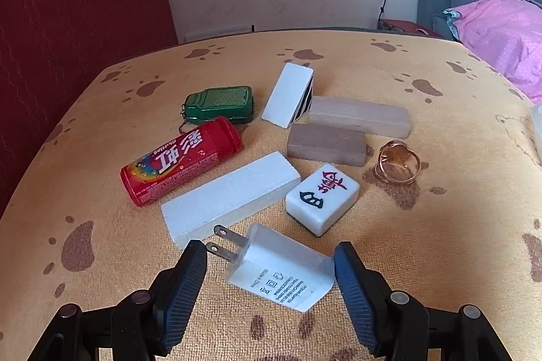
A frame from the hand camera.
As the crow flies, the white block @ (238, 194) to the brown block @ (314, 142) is 7.0 cm.
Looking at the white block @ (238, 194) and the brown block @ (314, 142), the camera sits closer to the white block.
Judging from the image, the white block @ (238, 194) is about 8.9 cm long.
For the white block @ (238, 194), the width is 3.1 cm.
